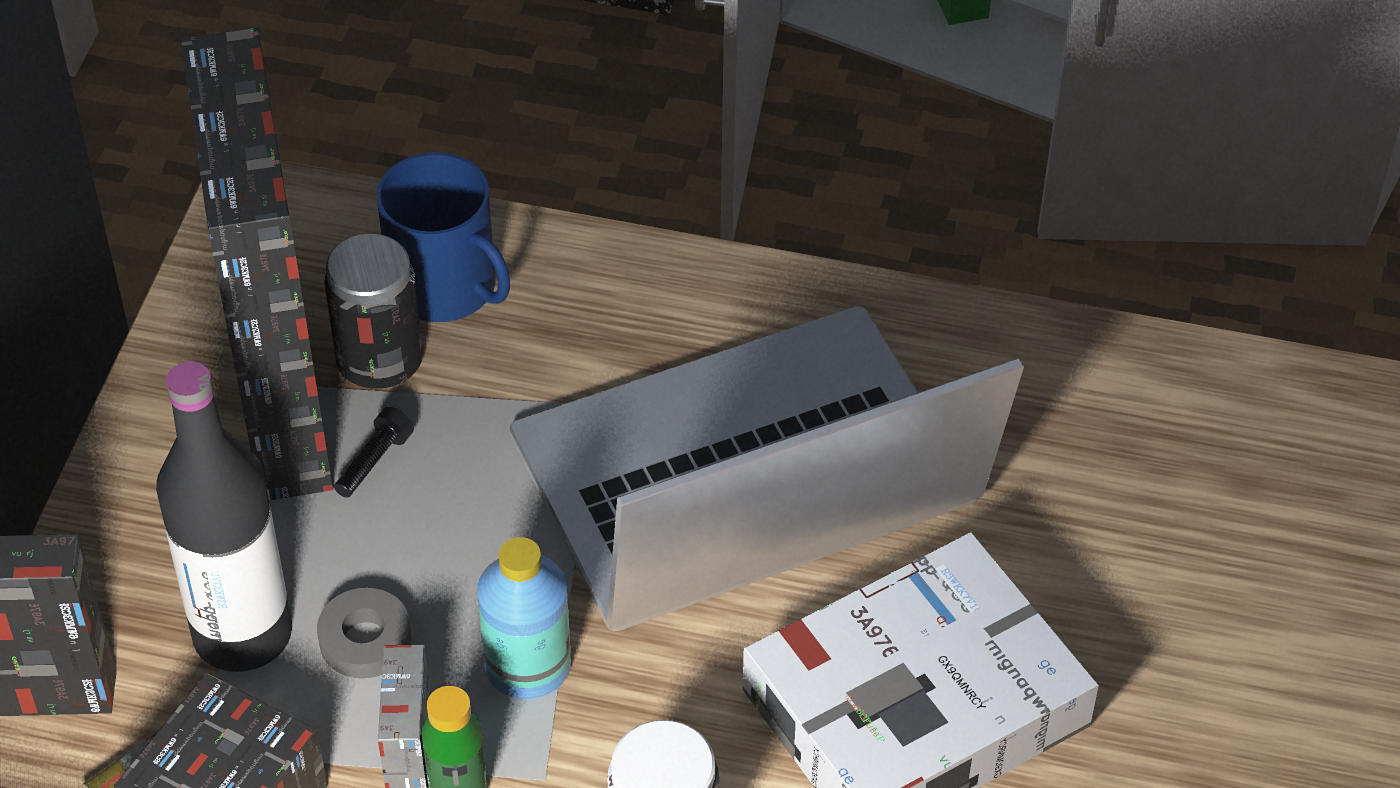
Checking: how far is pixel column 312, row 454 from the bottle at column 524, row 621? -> Roughly 0.9 feet.
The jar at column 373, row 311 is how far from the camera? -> Roughly 7.2 feet.
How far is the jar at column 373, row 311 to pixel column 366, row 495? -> Roughly 0.5 feet.
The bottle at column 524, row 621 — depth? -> Roughly 6.6 feet.
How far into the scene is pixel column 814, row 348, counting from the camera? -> Roughly 7.5 feet.
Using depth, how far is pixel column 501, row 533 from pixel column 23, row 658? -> Roughly 1.3 feet.
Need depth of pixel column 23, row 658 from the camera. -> Roughly 6.6 feet.
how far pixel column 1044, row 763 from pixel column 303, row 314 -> Roughly 2.1 feet.
